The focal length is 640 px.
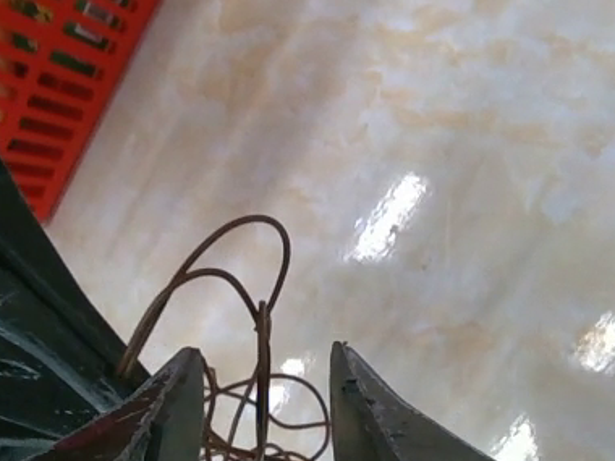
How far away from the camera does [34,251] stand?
143 millimetres

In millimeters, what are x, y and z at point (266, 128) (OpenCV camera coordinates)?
(-23, -55, 348)

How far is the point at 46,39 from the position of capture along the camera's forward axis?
355mm

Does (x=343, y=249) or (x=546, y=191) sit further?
(x=343, y=249)

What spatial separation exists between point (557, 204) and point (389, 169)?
79 mm

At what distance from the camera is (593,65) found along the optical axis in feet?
0.87

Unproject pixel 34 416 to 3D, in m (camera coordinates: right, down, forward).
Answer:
(-0.067, 0.046, 0.150)

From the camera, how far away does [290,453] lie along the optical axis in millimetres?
304

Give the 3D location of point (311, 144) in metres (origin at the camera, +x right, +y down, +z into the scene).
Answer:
(0.002, -0.044, 0.331)

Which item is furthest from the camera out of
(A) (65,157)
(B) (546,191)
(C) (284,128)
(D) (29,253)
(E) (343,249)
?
(A) (65,157)

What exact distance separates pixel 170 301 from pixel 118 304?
0.143ft

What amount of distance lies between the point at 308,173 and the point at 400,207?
2.19 inches

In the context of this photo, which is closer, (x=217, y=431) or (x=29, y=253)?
(x=29, y=253)

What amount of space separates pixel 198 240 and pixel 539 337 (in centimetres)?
19.1

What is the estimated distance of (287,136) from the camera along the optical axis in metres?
0.34

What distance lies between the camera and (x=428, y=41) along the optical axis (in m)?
0.31

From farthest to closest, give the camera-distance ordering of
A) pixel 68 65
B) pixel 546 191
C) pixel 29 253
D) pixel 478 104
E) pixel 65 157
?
1. pixel 65 157
2. pixel 68 65
3. pixel 478 104
4. pixel 546 191
5. pixel 29 253

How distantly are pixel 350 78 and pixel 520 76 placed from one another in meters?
0.08

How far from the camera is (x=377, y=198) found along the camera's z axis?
305mm

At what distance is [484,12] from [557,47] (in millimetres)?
39

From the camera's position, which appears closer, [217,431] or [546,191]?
[546,191]

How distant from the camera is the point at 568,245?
0.26m

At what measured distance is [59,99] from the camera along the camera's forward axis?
0.38 metres
